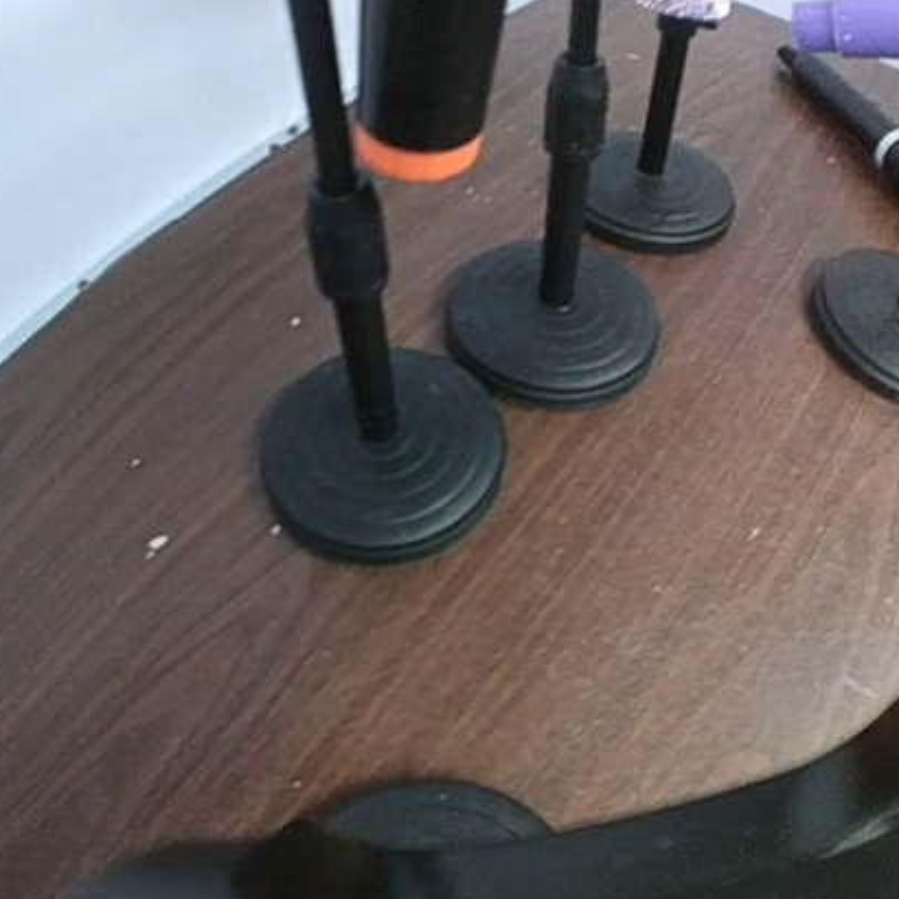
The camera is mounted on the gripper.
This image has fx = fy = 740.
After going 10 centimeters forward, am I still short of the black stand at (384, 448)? yep
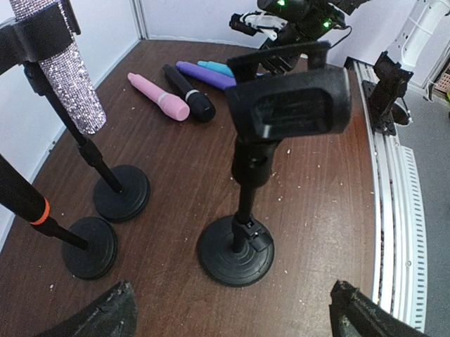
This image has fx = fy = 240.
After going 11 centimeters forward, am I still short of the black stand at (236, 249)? yep
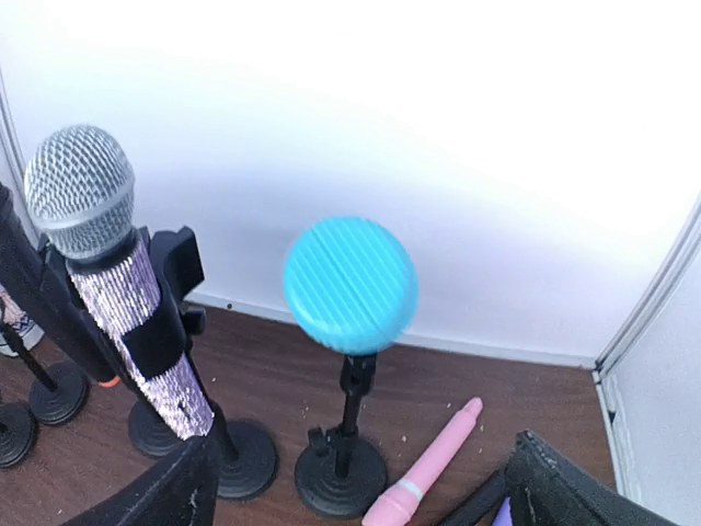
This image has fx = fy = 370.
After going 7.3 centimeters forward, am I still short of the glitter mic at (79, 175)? nope
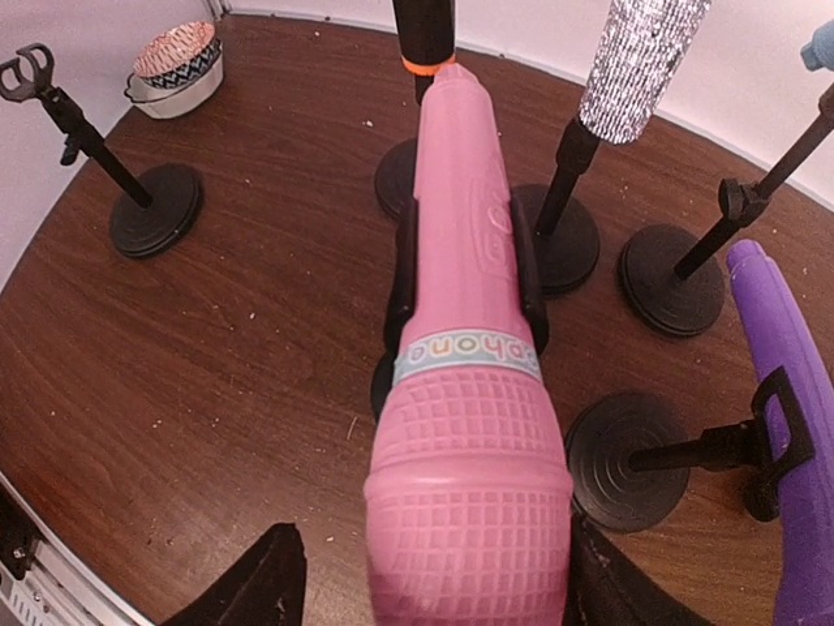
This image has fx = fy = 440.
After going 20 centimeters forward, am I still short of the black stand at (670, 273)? yep
